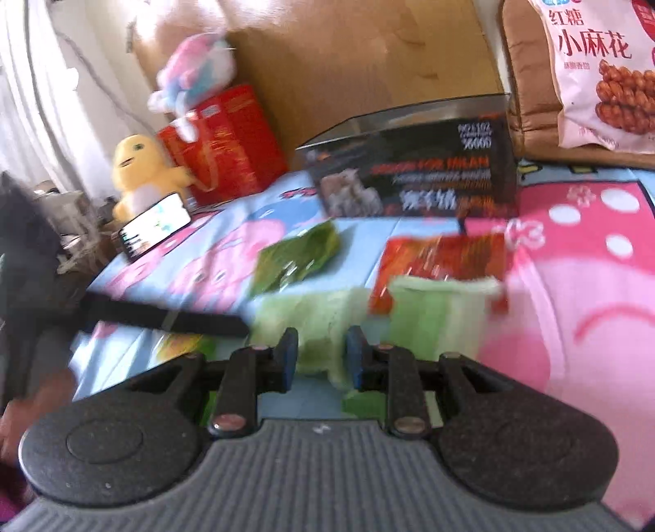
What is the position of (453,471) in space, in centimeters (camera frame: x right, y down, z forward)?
(2.4, 3.8, 4.2)

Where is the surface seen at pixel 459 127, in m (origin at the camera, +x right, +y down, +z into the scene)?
(0.098, -0.095, 0.183)

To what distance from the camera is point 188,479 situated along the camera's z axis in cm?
3.9

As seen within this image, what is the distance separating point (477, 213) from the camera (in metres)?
0.216

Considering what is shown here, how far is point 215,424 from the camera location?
0.184 feet

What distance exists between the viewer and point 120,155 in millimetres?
469

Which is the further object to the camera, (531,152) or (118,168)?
(118,168)

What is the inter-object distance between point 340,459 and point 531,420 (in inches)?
1.72

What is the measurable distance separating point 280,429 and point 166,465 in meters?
0.025

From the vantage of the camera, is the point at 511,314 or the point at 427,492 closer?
the point at 427,492

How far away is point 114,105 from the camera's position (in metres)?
0.643

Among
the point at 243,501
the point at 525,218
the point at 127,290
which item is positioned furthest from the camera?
the point at 127,290

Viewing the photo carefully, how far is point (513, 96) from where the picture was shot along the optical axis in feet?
1.036

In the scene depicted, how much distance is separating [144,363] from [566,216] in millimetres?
375

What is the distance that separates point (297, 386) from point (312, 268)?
0.104 meters

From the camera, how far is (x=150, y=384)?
0.068 meters

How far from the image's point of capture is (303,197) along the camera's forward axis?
0.401 meters

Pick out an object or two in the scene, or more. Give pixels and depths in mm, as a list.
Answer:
- phone [156,229]: 520 mm
- pale green packet [315,323]: 141 mm
- yellow plush [143,172]: 495 mm
- red packet [442,258]: 184 mm
- red bag [229,143]: 477 mm
- black box [418,172]: 225 mm
